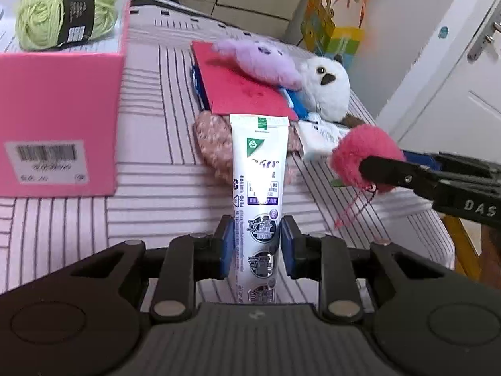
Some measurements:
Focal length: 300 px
Left/right direction to push the yarn ball @ (365, 141) to the pink box @ (22, 123): left.
For the yarn ball @ (365, 141) to get to the purple plush @ (261, 60), it must be dragged across the image to the left.
In camera directions, the red envelope @ (232, 93) must be moved to the pink box @ (22, 123) by 9.7 cm to the left, 4.5 cm down and 17.9 cm back.
the yarn ball @ (365, 141) is the destination; in depth from the camera, the purple plush @ (261, 60) goes closer
The answer for where the purple plush @ (261, 60) is vertically in the image relative to the pink box @ (22, 123) is up.
For the purple plush @ (261, 60) versus the yarn ball @ (365, 141) in the camera frame, the vertical direction is up.
